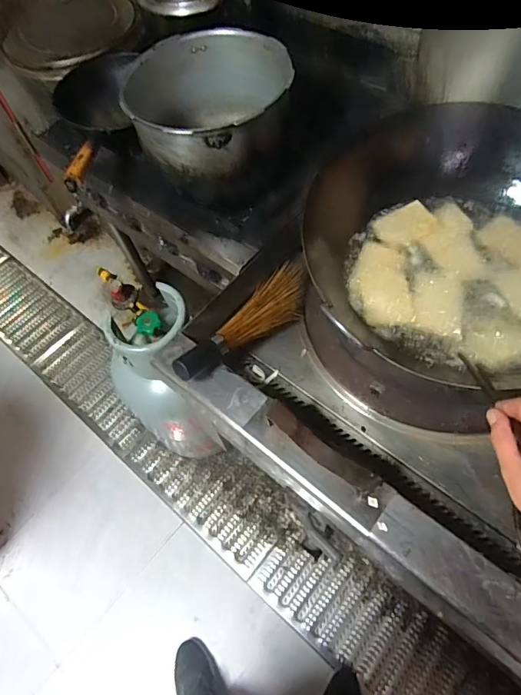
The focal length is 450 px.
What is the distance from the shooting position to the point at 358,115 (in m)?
1.129

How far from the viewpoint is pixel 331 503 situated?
65.2 cm

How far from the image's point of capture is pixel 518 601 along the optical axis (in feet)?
1.855

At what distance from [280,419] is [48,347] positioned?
1461mm

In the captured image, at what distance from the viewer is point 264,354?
84.7cm

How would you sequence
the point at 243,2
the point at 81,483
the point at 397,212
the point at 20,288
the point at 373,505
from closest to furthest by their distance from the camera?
1. the point at 373,505
2. the point at 397,212
3. the point at 243,2
4. the point at 81,483
5. the point at 20,288

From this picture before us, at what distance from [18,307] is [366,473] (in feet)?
6.087

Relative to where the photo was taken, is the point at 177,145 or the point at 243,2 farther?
the point at 243,2

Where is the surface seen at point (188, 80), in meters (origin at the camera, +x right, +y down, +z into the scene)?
(-0.162, -0.601, 1.006)

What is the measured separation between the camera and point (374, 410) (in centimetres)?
75.3

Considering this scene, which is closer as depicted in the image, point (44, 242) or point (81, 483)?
point (81, 483)

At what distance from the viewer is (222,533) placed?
4.574 feet

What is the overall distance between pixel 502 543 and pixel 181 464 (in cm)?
106.2

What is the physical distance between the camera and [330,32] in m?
1.136

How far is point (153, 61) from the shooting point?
0.944 metres

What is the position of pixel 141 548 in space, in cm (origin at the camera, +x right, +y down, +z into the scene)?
(-36.9, 62.5, 139.0)

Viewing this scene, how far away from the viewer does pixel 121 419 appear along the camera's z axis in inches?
64.09

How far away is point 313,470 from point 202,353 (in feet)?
0.963

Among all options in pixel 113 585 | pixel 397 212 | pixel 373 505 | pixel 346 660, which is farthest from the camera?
pixel 113 585

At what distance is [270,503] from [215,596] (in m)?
0.304

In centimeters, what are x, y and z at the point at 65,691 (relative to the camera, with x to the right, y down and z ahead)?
(-52.4, 92.4, 120.2)

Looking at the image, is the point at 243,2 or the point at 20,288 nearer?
the point at 243,2

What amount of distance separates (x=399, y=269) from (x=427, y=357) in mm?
167
